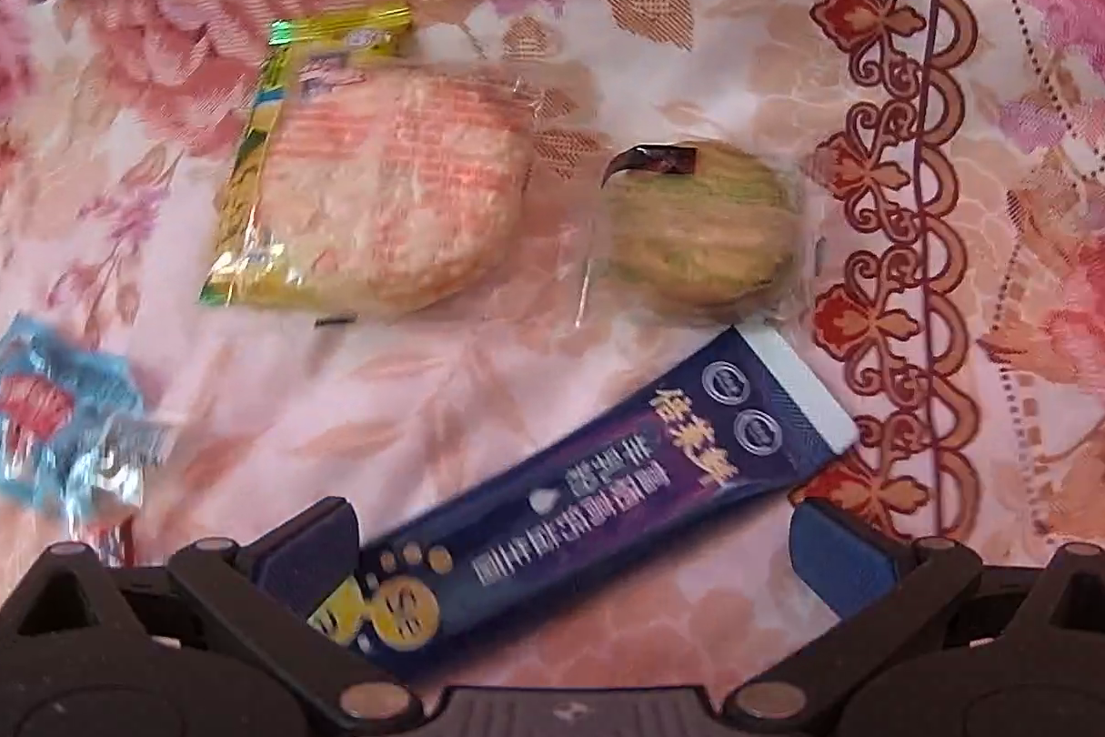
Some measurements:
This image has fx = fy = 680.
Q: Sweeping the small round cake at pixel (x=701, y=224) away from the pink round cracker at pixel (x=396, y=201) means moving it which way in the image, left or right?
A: right
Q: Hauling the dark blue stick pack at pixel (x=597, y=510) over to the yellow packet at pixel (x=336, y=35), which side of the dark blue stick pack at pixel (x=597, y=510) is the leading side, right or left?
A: left
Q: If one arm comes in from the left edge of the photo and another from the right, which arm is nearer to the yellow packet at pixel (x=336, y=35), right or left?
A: left
